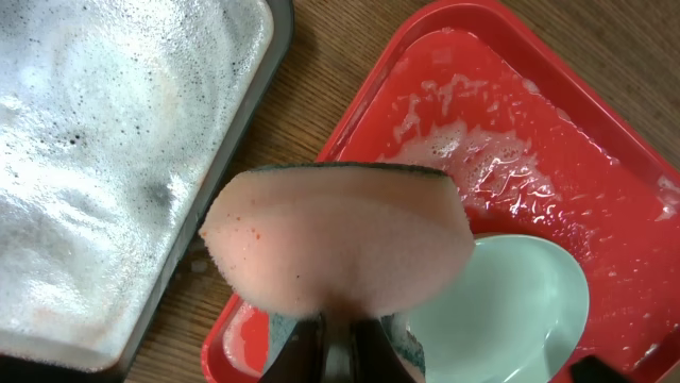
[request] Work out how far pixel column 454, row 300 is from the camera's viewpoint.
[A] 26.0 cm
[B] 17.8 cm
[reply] [A]
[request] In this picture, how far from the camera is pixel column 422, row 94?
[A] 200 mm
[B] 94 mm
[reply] [A]
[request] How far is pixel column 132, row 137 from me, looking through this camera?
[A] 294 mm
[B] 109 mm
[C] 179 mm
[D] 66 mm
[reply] [C]
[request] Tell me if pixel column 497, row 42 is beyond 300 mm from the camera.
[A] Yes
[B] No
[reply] [B]
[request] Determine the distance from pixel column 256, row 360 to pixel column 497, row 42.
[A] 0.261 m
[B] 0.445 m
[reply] [A]
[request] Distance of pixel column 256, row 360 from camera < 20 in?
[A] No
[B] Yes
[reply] [B]
